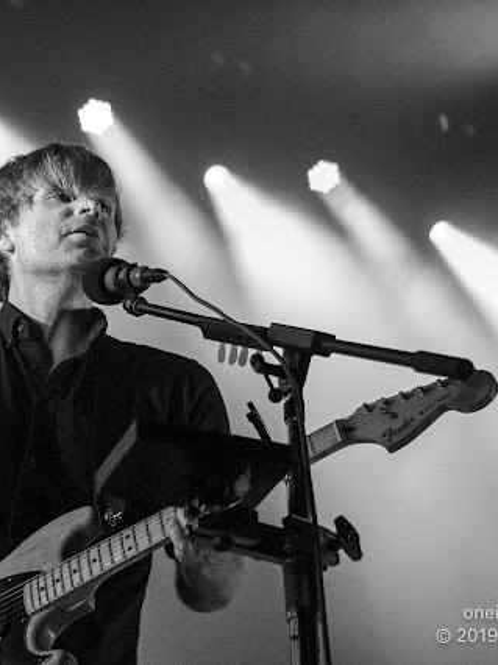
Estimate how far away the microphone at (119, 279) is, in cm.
237.2
